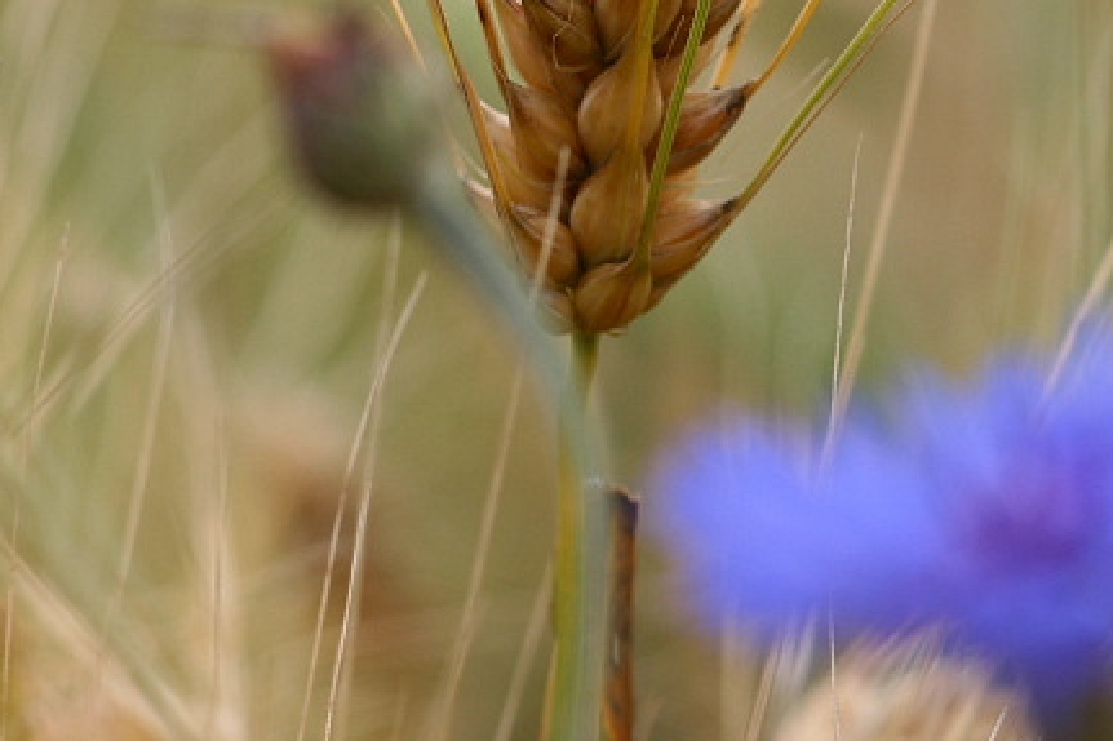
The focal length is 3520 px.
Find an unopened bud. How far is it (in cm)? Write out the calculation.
Pixel: (355, 109)
Opposite edges: (298, 19), (409, 205)
Size in pixels = sqrt((409 - 298)^2 + (205 - 19)^2) = 217 px
True size: about 1.5 cm
Distance from the camera = focal length * true size / size in pixels = 3520 * 1.5 / 217 = 24.3 cm
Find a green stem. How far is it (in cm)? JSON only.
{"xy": [571, 497], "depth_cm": 24.6}
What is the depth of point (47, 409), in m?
0.282
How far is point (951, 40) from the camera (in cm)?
28.5
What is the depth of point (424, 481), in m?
0.285
